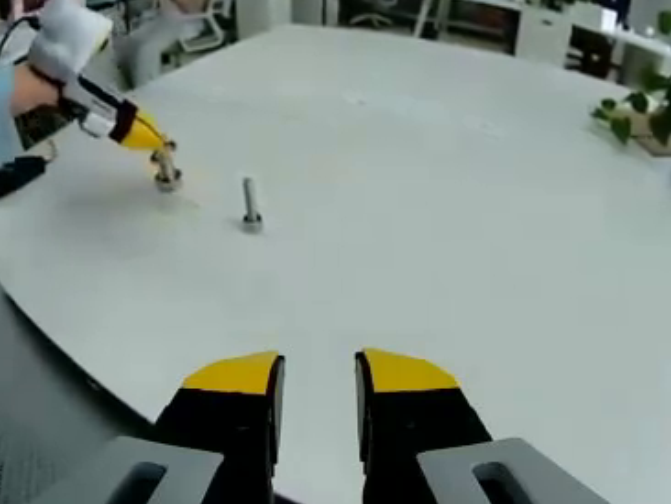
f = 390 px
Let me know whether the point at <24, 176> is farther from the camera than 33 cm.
Yes

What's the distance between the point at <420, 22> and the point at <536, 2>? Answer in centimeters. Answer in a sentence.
The vector from the point at <420, 22> to the point at <536, 2> has a length of 110.8 cm.

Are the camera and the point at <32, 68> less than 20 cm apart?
No

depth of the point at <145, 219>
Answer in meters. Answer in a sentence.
The point at <145, 219> has a depth from the camera of 0.407 m.

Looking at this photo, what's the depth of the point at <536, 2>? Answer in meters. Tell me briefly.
The point at <536, 2> is at a depth of 2.528 m.

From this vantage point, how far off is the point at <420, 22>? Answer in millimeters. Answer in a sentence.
In camera coordinates, the point at <420, 22> has a depth of 2895 mm.

